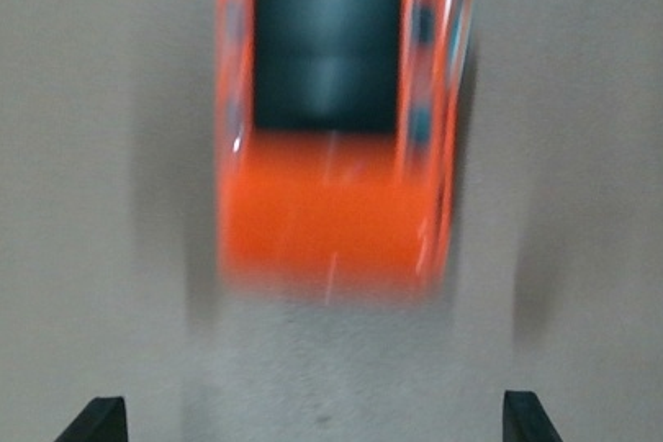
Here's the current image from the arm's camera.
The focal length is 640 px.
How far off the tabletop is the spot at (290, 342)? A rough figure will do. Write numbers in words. zero centimetres
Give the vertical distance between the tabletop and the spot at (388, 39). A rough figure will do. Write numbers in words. four centimetres
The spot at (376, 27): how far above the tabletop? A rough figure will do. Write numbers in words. four centimetres
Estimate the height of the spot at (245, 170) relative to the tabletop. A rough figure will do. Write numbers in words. four centimetres
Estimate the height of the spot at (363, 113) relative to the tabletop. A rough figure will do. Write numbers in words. four centimetres
